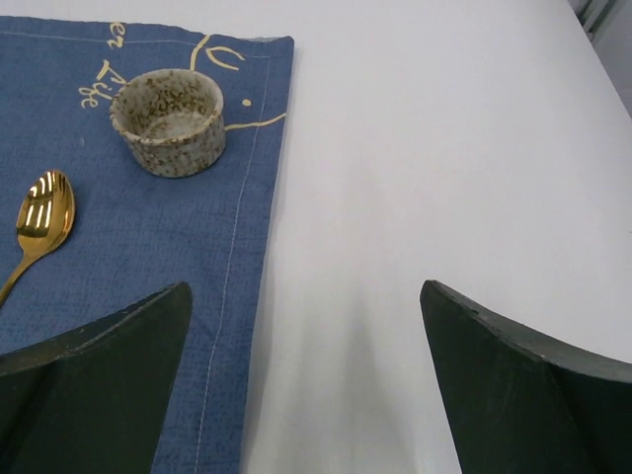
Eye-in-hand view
Question: How far must I translate sideways so my jaws align with the gold spoon at (46, 211)?
Answer: 15.7 cm left

Question: Range to the cloth at (148, 232)?
Answer: about 23.8 cm

Question: Would a 4 cm advance of the TCP along its approach vector fall short of the gold spoon at (46, 211)?
Answer: yes

Question: Do we move right or left to line up with the cloth at (148, 232)?
Answer: left

